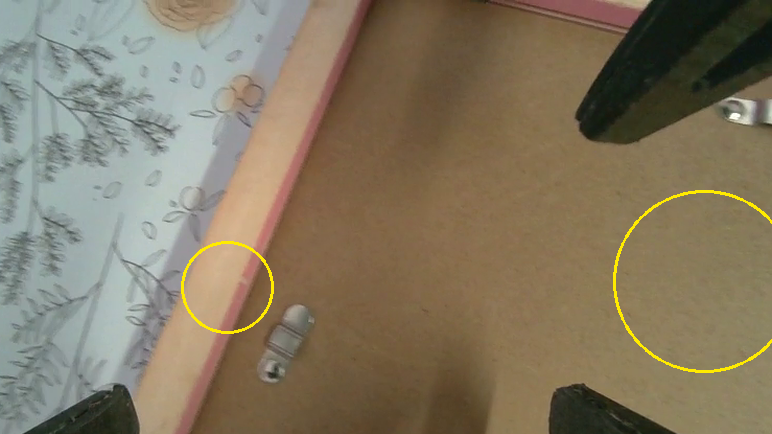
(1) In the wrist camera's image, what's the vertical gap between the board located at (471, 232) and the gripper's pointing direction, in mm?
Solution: up by 22 millimeters
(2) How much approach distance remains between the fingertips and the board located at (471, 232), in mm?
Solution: ~46 millimeters
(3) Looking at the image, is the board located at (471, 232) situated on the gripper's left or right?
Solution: right
